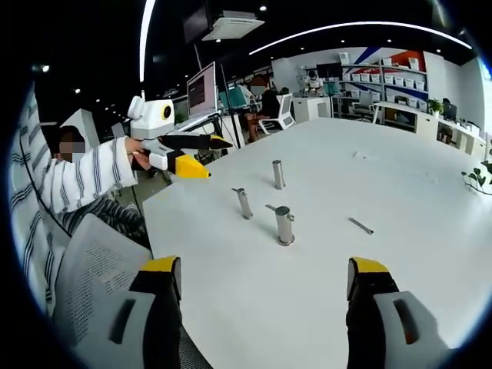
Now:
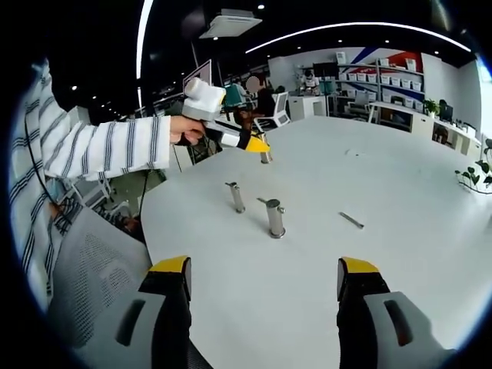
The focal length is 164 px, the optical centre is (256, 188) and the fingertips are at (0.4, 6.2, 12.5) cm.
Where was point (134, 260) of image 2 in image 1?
[139, 265]
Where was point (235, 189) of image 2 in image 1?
[243, 195]
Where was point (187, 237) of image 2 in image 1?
[192, 244]
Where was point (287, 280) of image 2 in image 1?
[296, 288]
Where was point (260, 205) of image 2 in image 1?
[269, 212]
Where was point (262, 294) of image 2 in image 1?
[270, 303]
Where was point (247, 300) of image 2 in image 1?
[254, 309]
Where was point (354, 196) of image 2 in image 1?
[362, 201]
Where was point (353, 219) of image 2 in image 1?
[362, 225]
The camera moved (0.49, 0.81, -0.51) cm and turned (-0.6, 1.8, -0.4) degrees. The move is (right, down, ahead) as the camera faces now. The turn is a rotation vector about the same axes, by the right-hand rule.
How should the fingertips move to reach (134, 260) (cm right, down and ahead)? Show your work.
Same point in image 1: (139, 265)
Lens distortion: too large to triangulate
Estimated depth: about 22.1 cm
Right of the camera: about -22.9 cm
Down from the camera: about 13.7 cm
From the fingertips = (right, down, depth) - fingertips = (-22.9, 13.7, 22.1) - (0.4, 6.2, 12.5) = (-23.3, 7.5, 9.6) cm
Would closing now pinch that exact spot? no
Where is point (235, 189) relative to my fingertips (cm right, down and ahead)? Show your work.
Same point in image 1: (243, 195)
Lens distortion: small
With the camera's turn undone = (243, 195) rotated by (0.6, -1.8, 0.4) degrees = (238, 193)
Parallax in y = 193 - 189 = 4 px, too small to triangulate
Estimated depth: about 28.8 cm
Right of the camera = (x - centre x) * depth / focal length = (235 - 256) * 28.8 / 164 = -3.7 cm
Down from the camera = (y - centre y) * depth / focal length = (189 - 188) * 28.8 / 164 = 0.2 cm
From the fingertips = (right, down, depth) - fingertips = (-3.7, 0.2, 28.8) - (0.4, 6.2, 12.5) = (-4.1, -6.0, 16.3) cm
Would closing now pinch that exact spot? no
